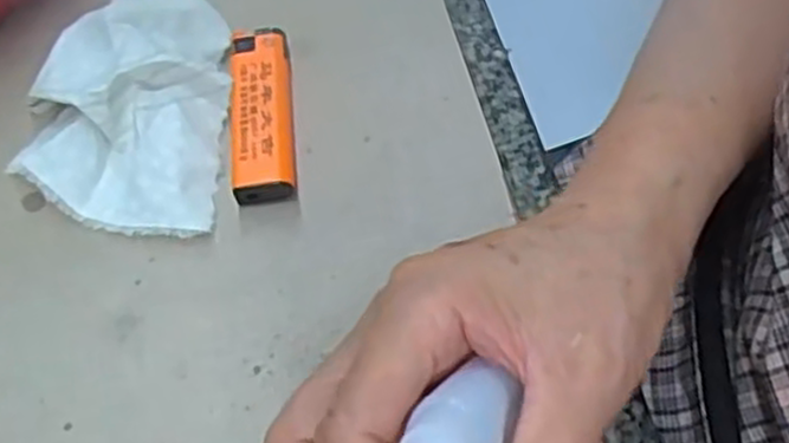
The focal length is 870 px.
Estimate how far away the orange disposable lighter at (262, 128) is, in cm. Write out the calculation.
Opposite edges: (257, 31), (264, 203)
Real size ≈ 7.1 cm
Size in pixels = √((264 - 257)² + (203 - 31)²) = 172 px
Depth = focal length × real size / size in pixels = 870 × 7.1 / 172 = 35.9 cm
